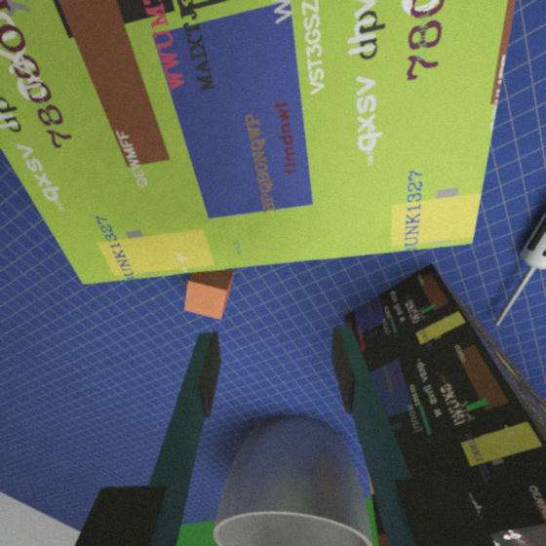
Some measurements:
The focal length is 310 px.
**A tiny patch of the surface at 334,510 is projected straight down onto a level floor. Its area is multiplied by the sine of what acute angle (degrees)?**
1

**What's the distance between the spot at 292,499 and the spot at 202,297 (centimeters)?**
17.9

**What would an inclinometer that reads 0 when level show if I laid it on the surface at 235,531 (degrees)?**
87

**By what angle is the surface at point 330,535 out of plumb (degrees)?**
5

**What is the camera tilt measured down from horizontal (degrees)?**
56

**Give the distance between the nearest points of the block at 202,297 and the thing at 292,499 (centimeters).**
14.8

